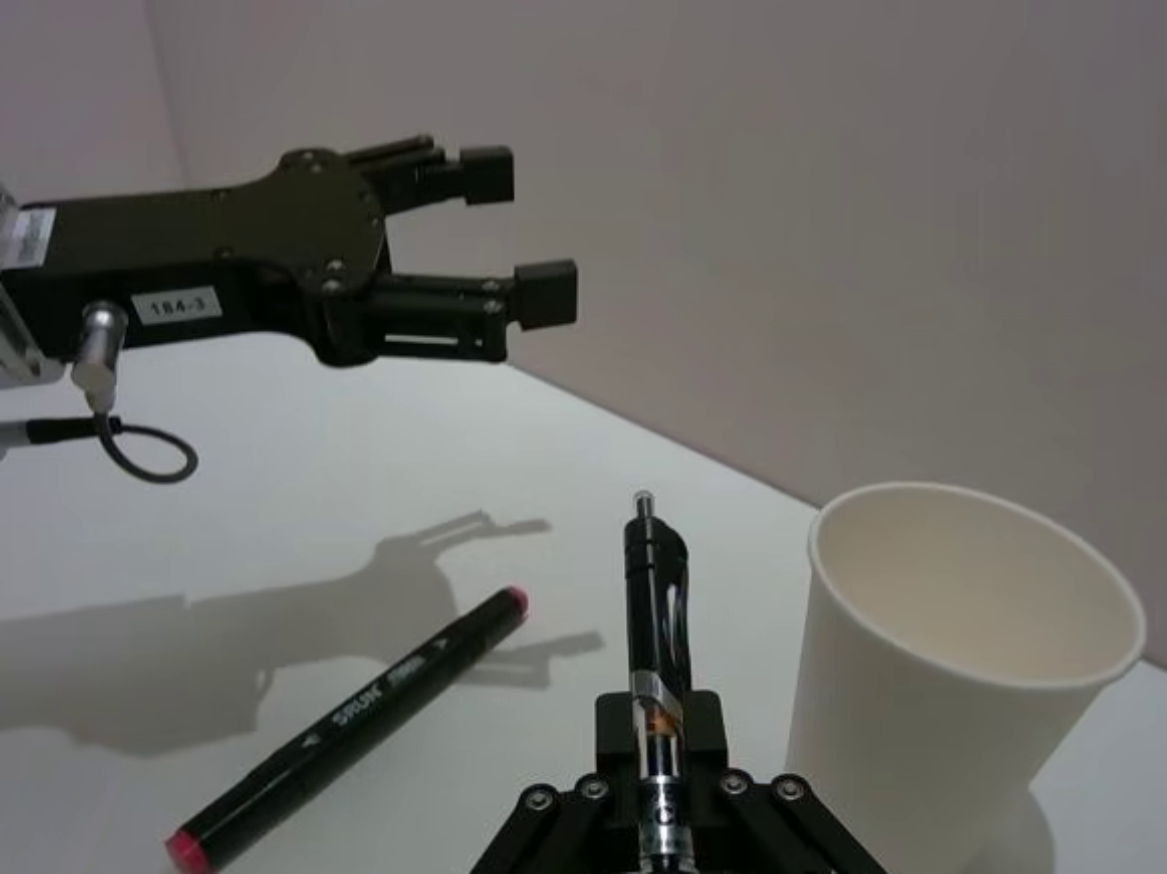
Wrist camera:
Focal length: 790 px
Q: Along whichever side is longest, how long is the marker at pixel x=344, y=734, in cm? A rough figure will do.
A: around 15 cm
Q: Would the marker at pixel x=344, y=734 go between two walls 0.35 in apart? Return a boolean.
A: false
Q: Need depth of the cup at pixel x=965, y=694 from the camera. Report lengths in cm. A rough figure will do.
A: around 18 cm
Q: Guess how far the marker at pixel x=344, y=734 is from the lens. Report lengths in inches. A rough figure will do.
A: around 11 in
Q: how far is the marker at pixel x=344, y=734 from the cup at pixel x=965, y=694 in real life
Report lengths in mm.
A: around 199 mm
